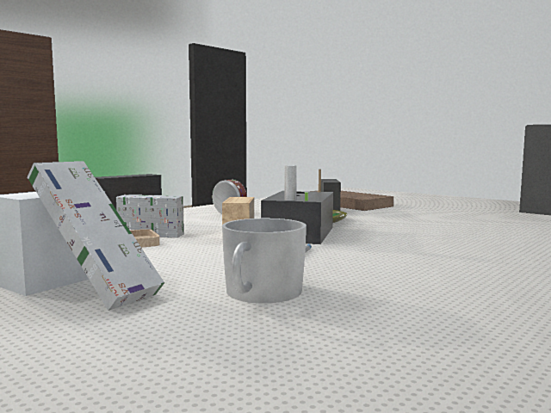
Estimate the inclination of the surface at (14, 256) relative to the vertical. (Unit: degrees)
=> Approximately 0°
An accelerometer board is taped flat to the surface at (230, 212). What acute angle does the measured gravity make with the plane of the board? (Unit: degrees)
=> Approximately 0°
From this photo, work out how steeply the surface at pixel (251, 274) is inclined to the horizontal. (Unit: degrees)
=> Approximately 86°
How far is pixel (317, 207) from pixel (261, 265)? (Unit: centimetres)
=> Approximately 33 cm
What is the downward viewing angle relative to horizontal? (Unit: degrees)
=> Approximately 8°
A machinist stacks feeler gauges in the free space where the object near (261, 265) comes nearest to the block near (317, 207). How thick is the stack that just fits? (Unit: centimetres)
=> Approximately 23 cm
